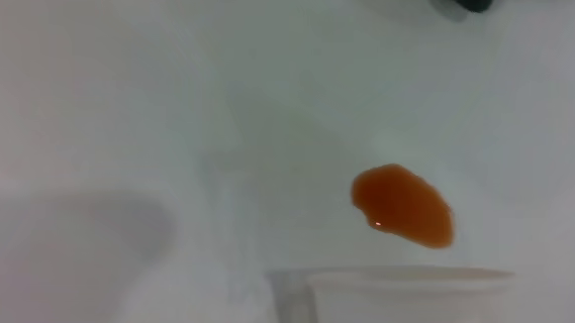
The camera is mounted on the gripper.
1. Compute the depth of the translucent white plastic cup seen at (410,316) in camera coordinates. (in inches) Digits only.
10.0
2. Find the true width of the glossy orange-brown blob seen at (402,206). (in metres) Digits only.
0.029
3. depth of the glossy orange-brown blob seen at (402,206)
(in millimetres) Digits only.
269
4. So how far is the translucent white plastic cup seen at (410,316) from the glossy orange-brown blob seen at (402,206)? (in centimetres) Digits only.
4.6
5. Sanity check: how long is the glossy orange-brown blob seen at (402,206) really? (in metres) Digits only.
0.048
